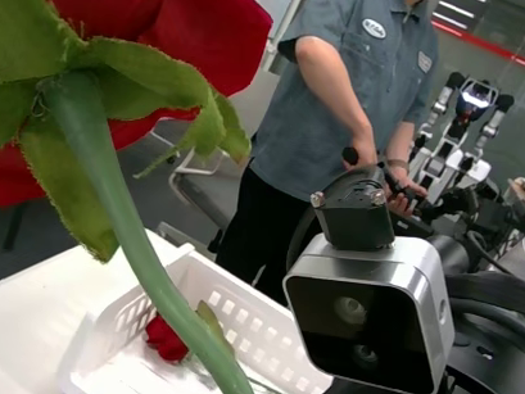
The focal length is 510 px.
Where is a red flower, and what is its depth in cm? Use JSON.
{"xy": [158, 334], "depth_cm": 69.3}
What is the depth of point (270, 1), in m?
4.553
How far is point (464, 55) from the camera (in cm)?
492.8
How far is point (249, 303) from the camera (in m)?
0.752
